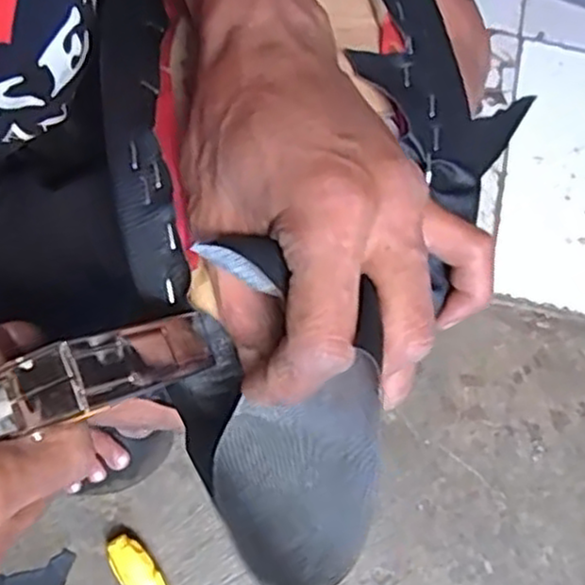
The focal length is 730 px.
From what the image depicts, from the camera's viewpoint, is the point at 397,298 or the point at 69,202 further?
the point at 69,202

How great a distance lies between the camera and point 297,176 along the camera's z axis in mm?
230

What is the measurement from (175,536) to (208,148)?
46.2 cm

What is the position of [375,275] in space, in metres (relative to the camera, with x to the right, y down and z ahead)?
(0.026, -0.006, 0.240)

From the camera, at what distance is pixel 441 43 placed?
0.348 m

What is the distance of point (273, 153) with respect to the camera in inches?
9.23

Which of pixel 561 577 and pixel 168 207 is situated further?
pixel 561 577

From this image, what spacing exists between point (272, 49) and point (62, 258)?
5.97 inches

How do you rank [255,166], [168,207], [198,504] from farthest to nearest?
[198,504], [168,207], [255,166]

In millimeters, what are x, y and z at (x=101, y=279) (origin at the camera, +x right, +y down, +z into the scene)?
(-91, -6, 337)

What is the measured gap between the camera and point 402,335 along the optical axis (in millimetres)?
240

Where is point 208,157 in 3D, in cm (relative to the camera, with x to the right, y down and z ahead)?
(-3.0, -4.7, 25.2)

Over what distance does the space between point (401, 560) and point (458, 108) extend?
45.5cm

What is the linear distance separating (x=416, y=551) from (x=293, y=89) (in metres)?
0.520

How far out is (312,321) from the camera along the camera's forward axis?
22.7 centimetres

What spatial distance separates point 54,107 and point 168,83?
103mm

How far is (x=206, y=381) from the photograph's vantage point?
0.937 ft

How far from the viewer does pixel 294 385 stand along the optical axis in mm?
238

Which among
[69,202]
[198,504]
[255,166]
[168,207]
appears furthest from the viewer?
[198,504]

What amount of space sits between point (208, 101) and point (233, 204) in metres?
0.038

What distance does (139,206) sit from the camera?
0.960 feet

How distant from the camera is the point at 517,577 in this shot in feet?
2.183
